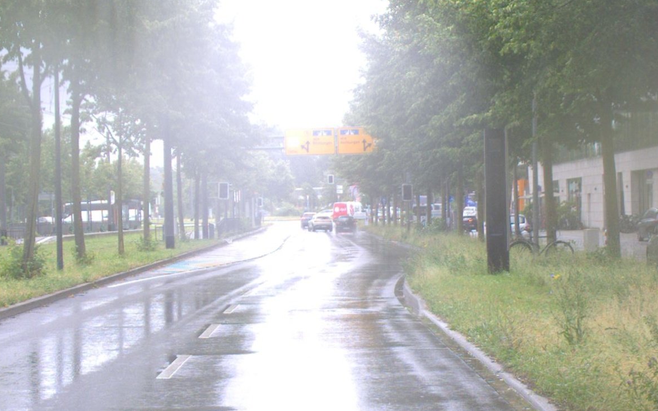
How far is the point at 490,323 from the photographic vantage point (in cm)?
2209

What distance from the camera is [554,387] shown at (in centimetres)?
1500

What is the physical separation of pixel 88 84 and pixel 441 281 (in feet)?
58.4

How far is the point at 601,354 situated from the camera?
15064 millimetres

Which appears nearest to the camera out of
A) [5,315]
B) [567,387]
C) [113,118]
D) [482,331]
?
[567,387]

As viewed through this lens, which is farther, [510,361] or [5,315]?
[5,315]

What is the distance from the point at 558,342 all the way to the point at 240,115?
209ft

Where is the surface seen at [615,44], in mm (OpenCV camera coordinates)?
(4191, -2342, 28135)

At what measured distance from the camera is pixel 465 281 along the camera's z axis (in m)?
32.6

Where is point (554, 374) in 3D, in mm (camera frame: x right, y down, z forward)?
(1848, 1377, 15686)

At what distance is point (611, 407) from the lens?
12.6m

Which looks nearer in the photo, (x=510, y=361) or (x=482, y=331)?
(x=510, y=361)

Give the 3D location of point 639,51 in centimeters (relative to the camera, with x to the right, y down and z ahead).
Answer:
(499, -246, 3082)

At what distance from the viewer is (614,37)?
28.4 m

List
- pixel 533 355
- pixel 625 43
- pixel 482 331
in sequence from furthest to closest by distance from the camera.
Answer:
pixel 625 43
pixel 482 331
pixel 533 355

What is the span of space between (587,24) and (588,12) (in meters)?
0.18

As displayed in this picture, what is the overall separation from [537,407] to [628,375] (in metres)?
1.40

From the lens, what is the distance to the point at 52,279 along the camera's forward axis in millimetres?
34023

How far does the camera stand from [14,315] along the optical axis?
85.7 ft

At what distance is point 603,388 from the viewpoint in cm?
1378

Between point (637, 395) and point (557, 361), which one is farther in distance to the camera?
point (557, 361)

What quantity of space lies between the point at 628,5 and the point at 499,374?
8.40 meters

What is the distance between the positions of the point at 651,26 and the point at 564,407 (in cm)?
1662
